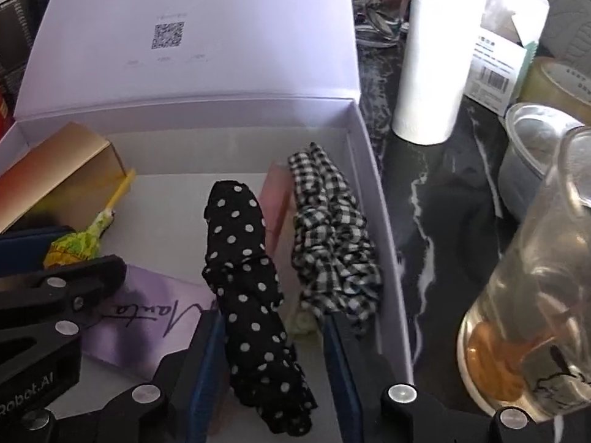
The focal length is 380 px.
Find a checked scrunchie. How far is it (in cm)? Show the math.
Pixel: (331, 239)
Edge pixels: (293, 248), (367, 231)
Apparent size = √((367 − 293)² + (248 − 231)²) = 76 px
Actual size ≈ 3.0 cm
Distance = focal length × actual size / apparent size = 380 × 3.0 / 76 = 15.0 cm
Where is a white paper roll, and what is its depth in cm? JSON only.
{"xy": [435, 55], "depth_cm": 20.8}
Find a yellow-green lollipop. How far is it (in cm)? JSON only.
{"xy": [73, 248], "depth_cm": 14.6}
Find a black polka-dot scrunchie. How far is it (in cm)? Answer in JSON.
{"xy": [250, 294], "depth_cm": 12.9}
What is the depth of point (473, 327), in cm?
14.2
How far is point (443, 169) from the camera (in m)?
0.241
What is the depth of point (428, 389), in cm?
14.8
